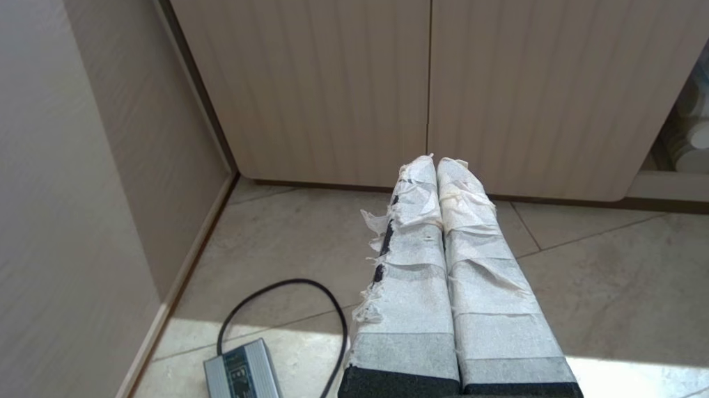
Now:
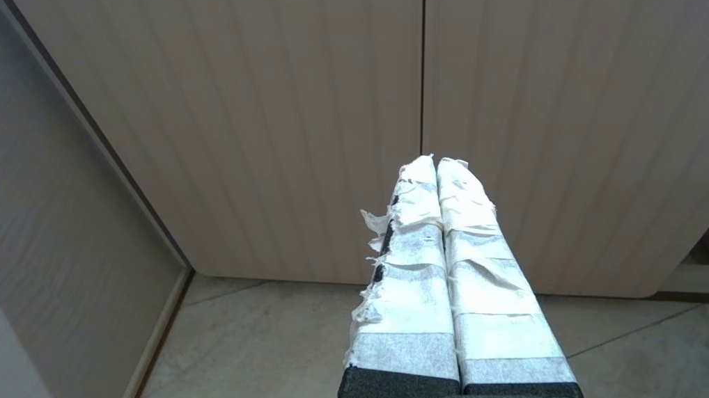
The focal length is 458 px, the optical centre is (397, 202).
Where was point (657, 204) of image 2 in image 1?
[617, 102]
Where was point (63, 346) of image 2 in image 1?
[146, 202]
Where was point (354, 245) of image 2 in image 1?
[374, 145]
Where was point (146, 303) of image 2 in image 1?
[202, 192]
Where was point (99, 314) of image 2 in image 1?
[170, 187]
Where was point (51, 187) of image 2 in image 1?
[144, 74]
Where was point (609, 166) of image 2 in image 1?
[577, 64]
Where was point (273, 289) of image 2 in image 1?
[303, 193]
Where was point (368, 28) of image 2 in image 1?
out of view
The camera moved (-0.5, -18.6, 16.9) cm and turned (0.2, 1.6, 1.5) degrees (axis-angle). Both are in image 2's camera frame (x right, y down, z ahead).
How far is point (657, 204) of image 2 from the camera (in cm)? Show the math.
In image 1: (617, 102)
Lens distortion: small
With the camera's turn undone = (617, 102) rotated by (-0.2, -1.6, -1.5) degrees = (599, 99)
Disparity in y = 99 - 204 = -105 px
Pixels from centre = 99 - 202 = -103 px
Depth = (focal length × move down - pixels from centre × move ahead) / disparity = (458 × (-18.6) - (-103) × 16.9) / (-105) = (-8518.8 - (-1740.7)) / (-105) = -6778.1 / (-105) = 64.6 cm
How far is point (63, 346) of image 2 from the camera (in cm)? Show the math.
In image 1: (146, 202)
Lens distortion: small
With the camera's turn undone = (146, 202) rotated by (-0.2, -1.6, -1.5) degrees = (129, 210)
Disparity in y = 210 - 346 = -136 px
Pixels from centre = 210 - 202 = 8 px
Depth = (focal length × move down - pixels from centre × move ahead) / disparity = (458 × (-18.6) - 8 × 16.9) / (-136) = (-8518.8 - 135.2) / (-136) = -8654 / (-136) = 63.6 cm
